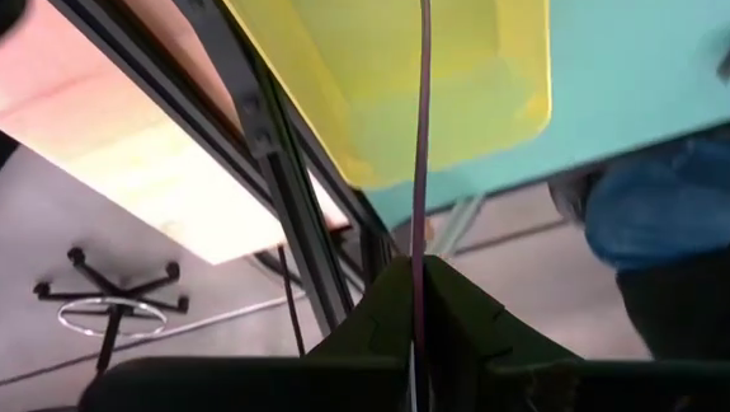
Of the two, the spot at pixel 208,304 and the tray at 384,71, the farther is the spot at pixel 208,304.
